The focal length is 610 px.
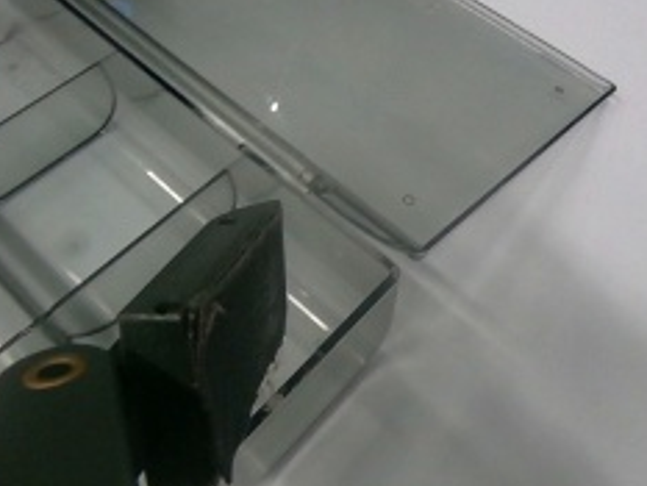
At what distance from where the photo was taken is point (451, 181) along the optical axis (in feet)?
0.645

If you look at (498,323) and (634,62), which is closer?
(498,323)

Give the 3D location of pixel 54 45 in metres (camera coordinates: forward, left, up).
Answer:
(0.233, 0.096, 0.072)

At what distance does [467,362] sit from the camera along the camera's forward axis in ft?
0.552

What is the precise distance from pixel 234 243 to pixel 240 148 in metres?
0.070

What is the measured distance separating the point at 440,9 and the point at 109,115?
0.129m

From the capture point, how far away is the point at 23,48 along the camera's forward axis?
23.3 centimetres

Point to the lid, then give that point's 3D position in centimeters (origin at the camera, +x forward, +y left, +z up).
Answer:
(290, 37), at (23.1, 1.2, 7.8)

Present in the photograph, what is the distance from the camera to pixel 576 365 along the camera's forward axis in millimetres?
165

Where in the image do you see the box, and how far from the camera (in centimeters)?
(12, 204), 20.1 centimeters

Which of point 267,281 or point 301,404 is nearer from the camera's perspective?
point 267,281

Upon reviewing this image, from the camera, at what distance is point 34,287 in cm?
18.7

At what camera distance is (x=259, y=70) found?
0.224 m

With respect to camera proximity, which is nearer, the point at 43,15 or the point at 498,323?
the point at 498,323

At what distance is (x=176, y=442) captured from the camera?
0.243ft

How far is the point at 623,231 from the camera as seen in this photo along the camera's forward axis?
18.4cm

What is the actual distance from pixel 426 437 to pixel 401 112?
0.362 feet

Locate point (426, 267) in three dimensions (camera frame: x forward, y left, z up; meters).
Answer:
(0.183, -0.032, -0.008)

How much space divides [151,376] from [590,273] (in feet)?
0.479
